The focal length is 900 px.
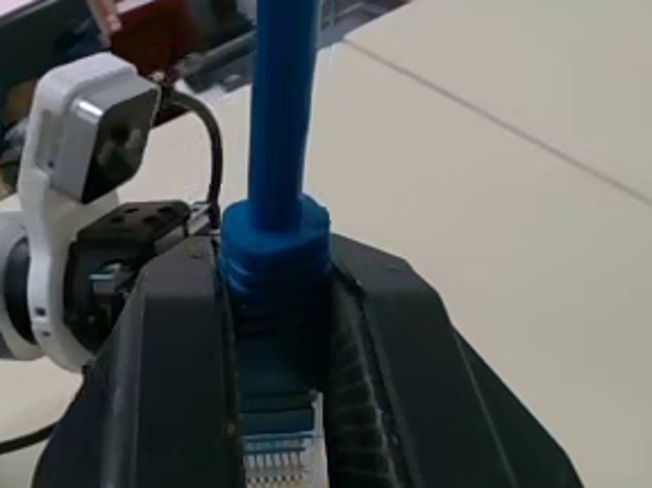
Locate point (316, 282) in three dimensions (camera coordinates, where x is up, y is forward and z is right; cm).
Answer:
(-0.4, 8.7, -0.1)

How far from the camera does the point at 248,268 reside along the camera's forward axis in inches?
3.34

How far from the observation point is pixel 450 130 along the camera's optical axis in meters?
0.630

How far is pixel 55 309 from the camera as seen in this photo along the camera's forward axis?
32.6 centimetres

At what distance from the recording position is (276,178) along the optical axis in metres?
0.083

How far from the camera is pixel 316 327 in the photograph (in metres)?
0.089

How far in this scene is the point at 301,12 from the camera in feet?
0.239

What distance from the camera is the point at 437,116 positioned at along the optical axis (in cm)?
65.7

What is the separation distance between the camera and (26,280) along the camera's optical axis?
0.335 meters

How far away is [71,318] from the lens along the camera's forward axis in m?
0.328

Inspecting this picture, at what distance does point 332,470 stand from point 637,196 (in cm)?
46.3

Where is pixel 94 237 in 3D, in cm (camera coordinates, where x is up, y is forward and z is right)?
(0.2, 32.7, -8.6)

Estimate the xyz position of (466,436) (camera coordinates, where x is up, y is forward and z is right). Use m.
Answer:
(-0.014, 0.068, 0.010)
